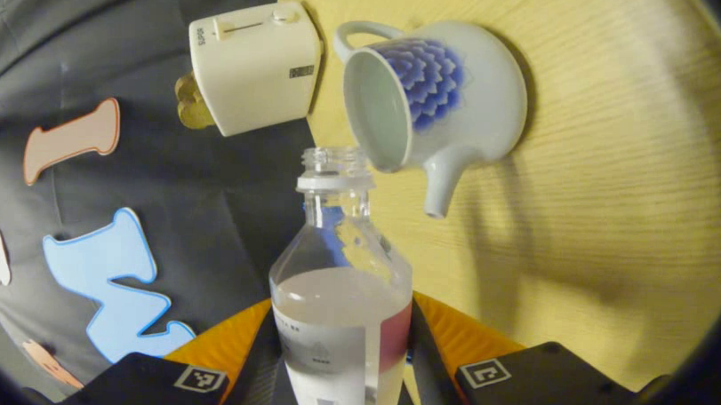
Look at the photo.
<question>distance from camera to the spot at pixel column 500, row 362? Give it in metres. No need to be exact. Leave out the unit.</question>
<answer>0.07</answer>
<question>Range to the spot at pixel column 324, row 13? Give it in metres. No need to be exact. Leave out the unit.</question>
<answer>0.26</answer>
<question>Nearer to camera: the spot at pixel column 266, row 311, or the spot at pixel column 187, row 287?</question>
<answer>spot at pixel column 266, row 311</answer>
